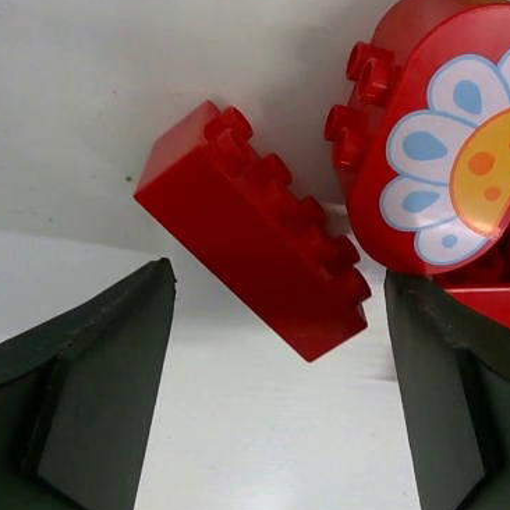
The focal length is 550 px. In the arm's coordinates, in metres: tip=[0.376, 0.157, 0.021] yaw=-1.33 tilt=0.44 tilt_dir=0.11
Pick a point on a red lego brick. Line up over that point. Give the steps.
Red lego brick: pixel (223, 198)
Going straight down, the gripper lands at: (277, 273)
Gap right in the image ≈ -0.011 m
Gap up in the image ≈ 0.031 m
Image right, in the arm's axes = (cos(yaw), sin(yaw)) = (cos(-1.33), sin(-1.33)) = (0.238, -0.971)
Image up, in the arm's axes = (-sin(yaw), cos(yaw)) = (0.971, 0.238)
Move = gap right × image right + gap up × image up = -0.011 × (0.238, -0.971) + 0.031 × (0.971, 0.238) = (0.027, 0.018) m
Target = tip + move = (0.376, 0.157) + (0.027, 0.018) = (0.403, 0.175) m
Length of the move = √(0.027² + 0.018²) = 0.032 m
Lined up already (within 0.02 m)? 0.032 ≥ 0.02, so no
